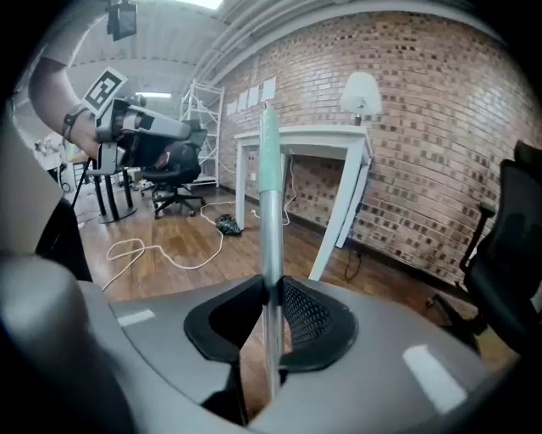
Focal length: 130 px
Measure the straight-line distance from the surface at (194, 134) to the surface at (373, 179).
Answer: 195.8 cm
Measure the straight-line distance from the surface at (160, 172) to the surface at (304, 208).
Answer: 148.5 cm
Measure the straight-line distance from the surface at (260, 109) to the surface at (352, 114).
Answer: 111.7 cm
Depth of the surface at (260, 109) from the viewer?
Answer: 134.5 cm
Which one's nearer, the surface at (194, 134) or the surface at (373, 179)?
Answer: the surface at (373, 179)
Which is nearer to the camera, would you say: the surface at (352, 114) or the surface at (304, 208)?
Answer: the surface at (352, 114)
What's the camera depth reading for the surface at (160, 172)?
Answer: 98.9 cm
